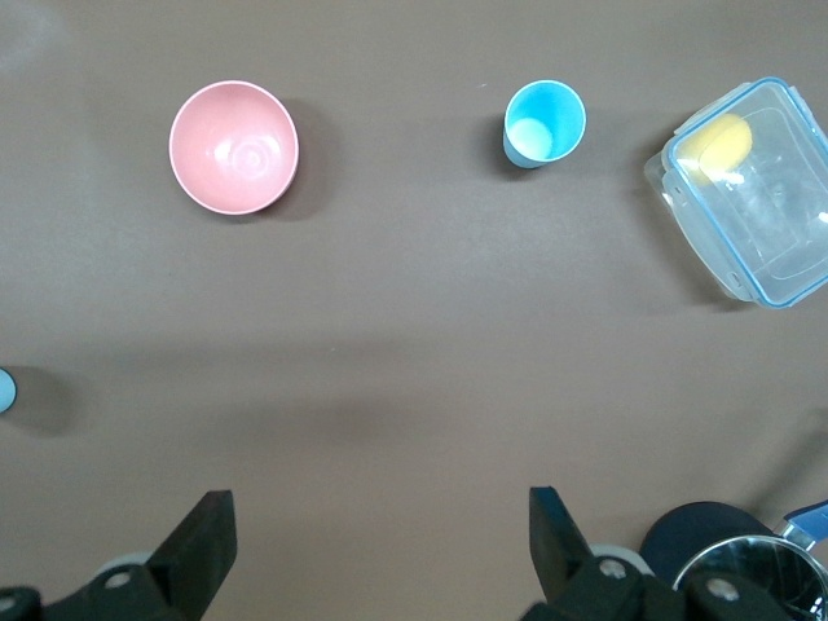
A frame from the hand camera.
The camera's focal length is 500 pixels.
<question>Determine the 3D coordinates of the lone cup in the camera frame, defined as x right, y up, z backward, and express them in centimetres.</question>
<answer>(13.8, 20.6, -54.4)</answer>
